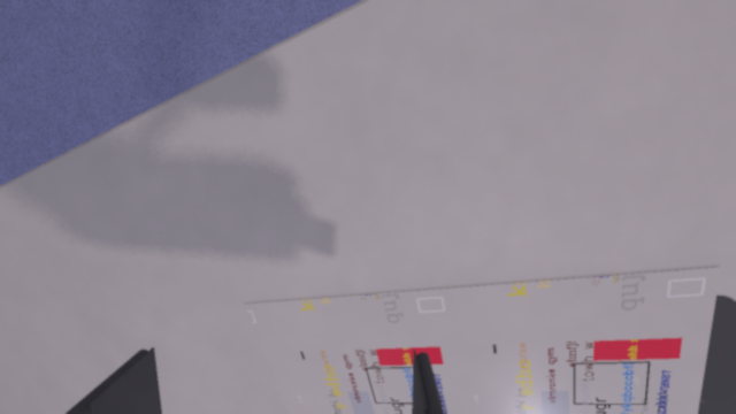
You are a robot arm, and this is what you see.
Prompt: Are you pointing at the sheet of paper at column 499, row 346 closely enough that the miss is under 5 cm?
Response: no

Prompt: Along the approach direction, how far must the gripper still advance to reach the sheet of paper?
Response: 11.5 cm.

Prompt: wrist view, how much up or down to line the jaws with pixel column 381, row 409?
Response: Roughly 13.5 cm down.

Prompt: Work out how far the gripper fingertips are from pixel column 444, row 328.
Response: Estimated at 14.9 cm.

Prompt: Tool tip moves 23 cm along its heading. Still short of pixel column 381, row 409 afterwards?
Response: no

